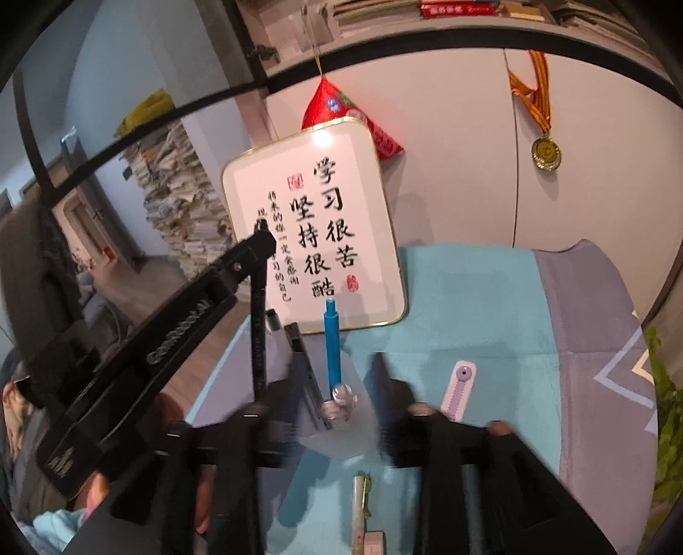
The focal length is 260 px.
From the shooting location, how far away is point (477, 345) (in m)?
0.251

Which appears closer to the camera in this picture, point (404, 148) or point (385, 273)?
point (385, 273)

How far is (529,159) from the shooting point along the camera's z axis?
1.140 ft

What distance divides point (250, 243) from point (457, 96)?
0.448 metres

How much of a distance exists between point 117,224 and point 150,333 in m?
3.562

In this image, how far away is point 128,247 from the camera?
2499 millimetres

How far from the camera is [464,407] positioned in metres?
0.199

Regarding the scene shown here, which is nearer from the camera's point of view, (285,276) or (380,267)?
(380,267)

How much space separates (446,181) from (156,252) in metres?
2.926

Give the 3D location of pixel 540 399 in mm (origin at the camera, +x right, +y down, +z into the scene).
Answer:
(194, 104, 183)

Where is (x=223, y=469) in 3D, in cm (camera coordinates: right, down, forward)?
(-3.0, 4.6, 5.2)

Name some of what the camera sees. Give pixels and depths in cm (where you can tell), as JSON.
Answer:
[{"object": "blue pen", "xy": [332, 346], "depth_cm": 18.4}, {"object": "framed calligraphy board", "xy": [316, 222], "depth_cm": 28.4}, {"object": "clear-topped pen", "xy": [340, 399]}, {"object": "clear pen holder", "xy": [342, 444]}, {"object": "teal cloth", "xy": [470, 299], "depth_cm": 29.7}]

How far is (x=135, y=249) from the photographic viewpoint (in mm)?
2570

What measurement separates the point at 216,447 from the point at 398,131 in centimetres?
53.3

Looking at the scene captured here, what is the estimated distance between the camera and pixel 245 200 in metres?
0.291

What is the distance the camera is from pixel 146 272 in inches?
89.15

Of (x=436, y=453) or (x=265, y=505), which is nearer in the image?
(x=436, y=453)

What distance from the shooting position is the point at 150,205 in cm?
108.2
